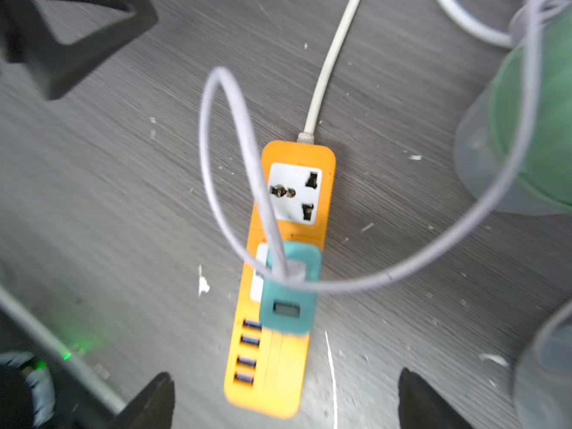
(1) Still short of the orange power strip located at column 274, row 389 after the jaws advance 0.8 inches straight ahead?
Options: Yes | No
Solution: Yes
(2) Does aligning the hand with the orange power strip located at column 274, row 389 involve moving right?
Options: Yes | No
Solution: No
